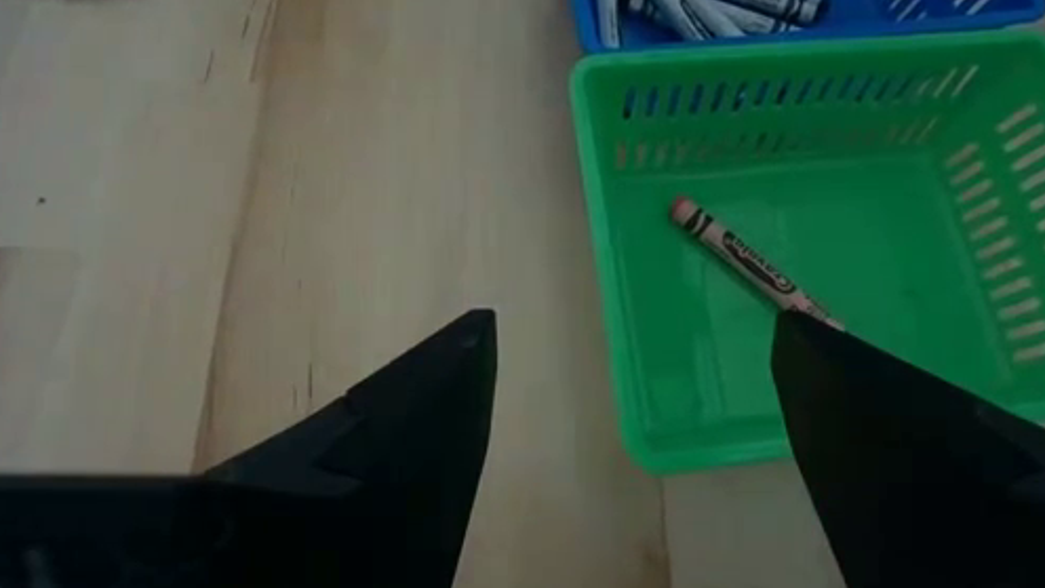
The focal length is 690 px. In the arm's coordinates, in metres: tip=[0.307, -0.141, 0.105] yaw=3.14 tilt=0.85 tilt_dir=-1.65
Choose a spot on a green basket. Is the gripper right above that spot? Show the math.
Green basket: at (900, 161)
Spot straight below the gripper: (583, 462)
Gap right in the picture ≈ 0.116 m
Gap up in the picture ≈ 0.105 m
Picture right, in the arm's axes = (cos(yaw), sin(yaw)) = (cos(3.14), sin(3.14)) = (-1.000, 0.002)
Picture up, in the arm's axes = (-sin(yaw), cos(yaw)) = (-0.002, -1.000)
Move = gap right × picture right + gap up × picture up = 0.116 × (-1.000, 0.002) + 0.105 × (-0.002, -1.000) = (-0.116, -0.105) m
Target = tip + move = (0.307, -0.141) + (-0.116, -0.105) = (0.191, -0.246) m
Distance to move = √((-0.116)² + (-0.105)²) = 0.156 m
Lined up (within 0.02 m)? 0.156 ≥ 0.02, so no
